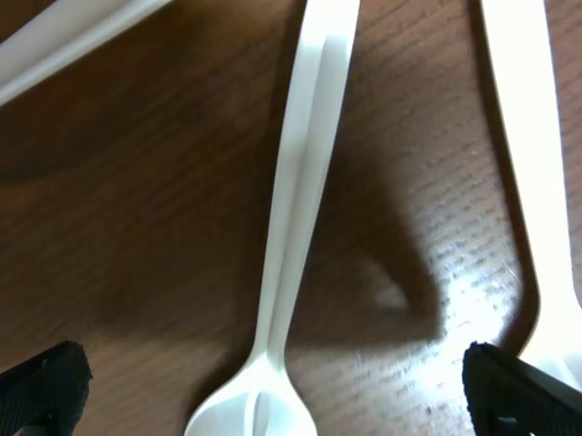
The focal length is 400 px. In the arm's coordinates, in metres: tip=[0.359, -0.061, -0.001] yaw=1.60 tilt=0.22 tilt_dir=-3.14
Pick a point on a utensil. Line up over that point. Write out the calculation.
Utensil: at (77, 24)
Spot straight below the gripper: (267, 346)
Gap right in the image ≈ -0.041 m
Gap up in the image ≈ 0.075 m
Image right, in the arm's axes = (cos(yaw), sin(yaw)) = (cos(1.60), sin(1.60)) = (-0.029, 1.000)
Image up, in the arm's axes = (-sin(yaw), cos(yaw)) = (-1.000, -0.029)
Move = gap right · image right + gap up · image up = -0.041 · (-0.029, 1.000) + 0.075 · (-1.000, -0.029) = (-0.074, -0.043) m
New position = tip + move = (0.359, -0.061) + (-0.074, -0.043) = (0.285, -0.104) m
Distance to move = √((-0.074)² + (-0.043)²) = 0.086 m
Already lined up (within 0.02 m)? 0.086 ≥ 0.02, so no
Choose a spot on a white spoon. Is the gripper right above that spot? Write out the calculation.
White spoon: at (577, 352)
Spot straight below the gripper: (267, 346)
Gap right in the image ≈ 0.081 m
Gap up in the image ≈ -0.001 m
Image right, in the arm's axes = (cos(yaw), sin(yaw)) = (cos(1.60), sin(1.60)) = (-0.029, 1.000)
Image up, in the arm's axes = (-sin(yaw), cos(yaw)) = (-1.000, -0.029)
Move = gap right · image right + gap up · image up = 0.081 · (-0.029, 1.000) + (-0.001) · (-1.000, -0.029) = (-0.001, 0.081) m
New position = tip + move = (0.359, -0.061) + (-0.001, 0.081) = (0.358, 0.020) m
Distance to move = √((-0.001)² + 0.081²) = 0.081 m
Lined up (within 0.02 m)? 0.081 ≥ 0.02, so no
